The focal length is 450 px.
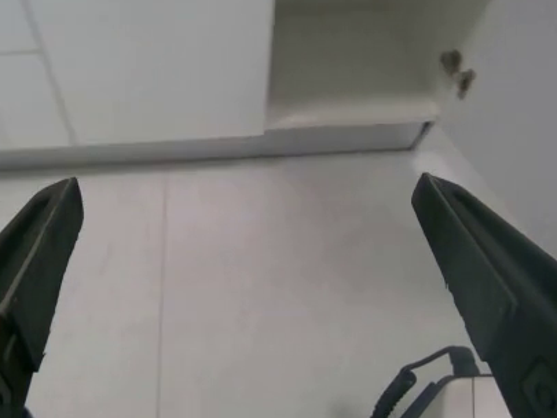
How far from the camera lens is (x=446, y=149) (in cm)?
108.0

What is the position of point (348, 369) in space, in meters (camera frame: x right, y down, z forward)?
(0.110, 0.258, 0.745)

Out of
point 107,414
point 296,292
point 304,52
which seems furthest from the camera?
point 304,52

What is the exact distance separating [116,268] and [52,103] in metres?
0.328

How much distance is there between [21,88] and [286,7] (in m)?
0.735

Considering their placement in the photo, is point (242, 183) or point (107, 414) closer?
point (107, 414)

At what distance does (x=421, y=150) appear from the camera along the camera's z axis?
109.4 cm

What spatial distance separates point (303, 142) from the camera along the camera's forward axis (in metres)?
1.021

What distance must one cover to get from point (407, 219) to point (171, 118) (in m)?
0.512

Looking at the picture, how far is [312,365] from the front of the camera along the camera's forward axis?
0.743 meters

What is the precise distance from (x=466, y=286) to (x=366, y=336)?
2.335 ft

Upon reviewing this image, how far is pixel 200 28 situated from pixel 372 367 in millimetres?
616

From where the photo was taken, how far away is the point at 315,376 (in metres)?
0.732

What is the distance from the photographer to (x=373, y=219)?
953 millimetres

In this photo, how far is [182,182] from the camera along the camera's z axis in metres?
0.966

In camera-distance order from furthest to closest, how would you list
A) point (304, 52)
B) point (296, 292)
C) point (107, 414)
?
point (304, 52), point (296, 292), point (107, 414)

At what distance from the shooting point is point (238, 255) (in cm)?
86.2

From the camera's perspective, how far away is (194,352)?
73.2cm

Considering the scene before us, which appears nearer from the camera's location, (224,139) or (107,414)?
(107,414)

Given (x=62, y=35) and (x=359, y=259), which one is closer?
(x=62, y=35)

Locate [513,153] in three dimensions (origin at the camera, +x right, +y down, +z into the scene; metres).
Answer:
(0.387, -0.092, 0.806)

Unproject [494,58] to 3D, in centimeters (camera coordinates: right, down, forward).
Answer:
(35.9, -25.3, 81.2)

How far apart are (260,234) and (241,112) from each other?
0.241m
